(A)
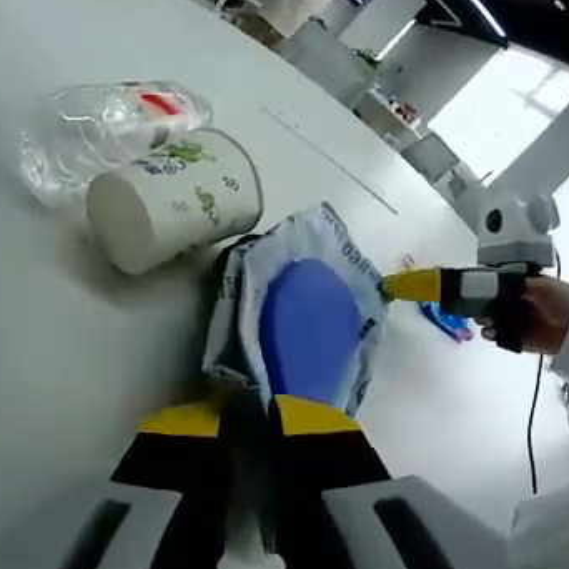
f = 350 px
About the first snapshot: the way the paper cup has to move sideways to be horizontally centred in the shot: right.
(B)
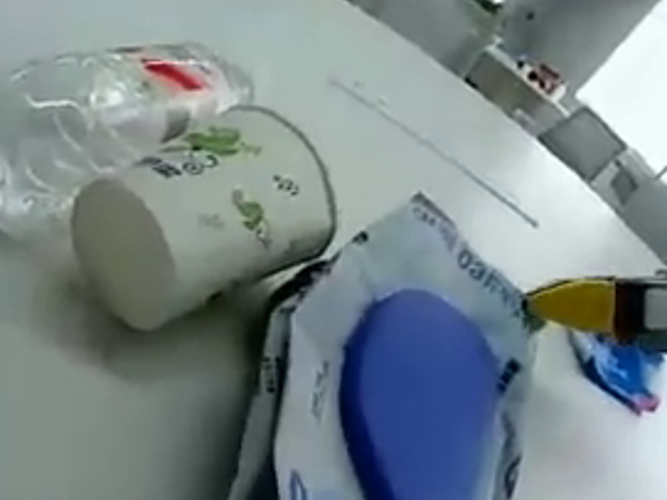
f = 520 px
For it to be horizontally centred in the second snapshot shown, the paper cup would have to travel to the right.
